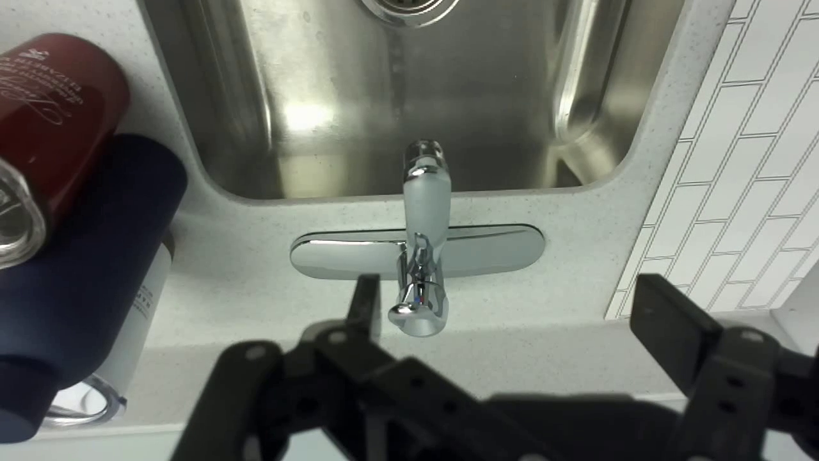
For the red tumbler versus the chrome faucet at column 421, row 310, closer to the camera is the red tumbler.
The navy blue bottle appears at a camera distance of 26.1 centimetres.
